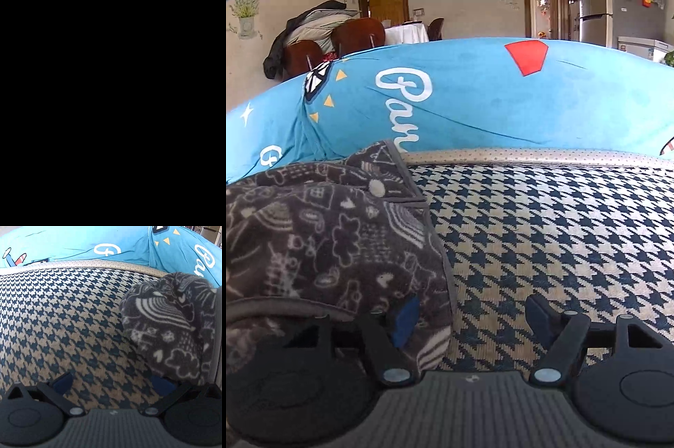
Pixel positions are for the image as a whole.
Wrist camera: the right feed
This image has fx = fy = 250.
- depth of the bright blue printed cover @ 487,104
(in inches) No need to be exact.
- 13 in
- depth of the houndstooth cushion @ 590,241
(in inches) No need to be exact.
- 8 in
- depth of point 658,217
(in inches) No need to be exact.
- 8 in
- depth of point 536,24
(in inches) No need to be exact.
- 121 in
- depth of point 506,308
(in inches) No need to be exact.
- 7 in
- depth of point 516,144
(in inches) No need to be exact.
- 13 in
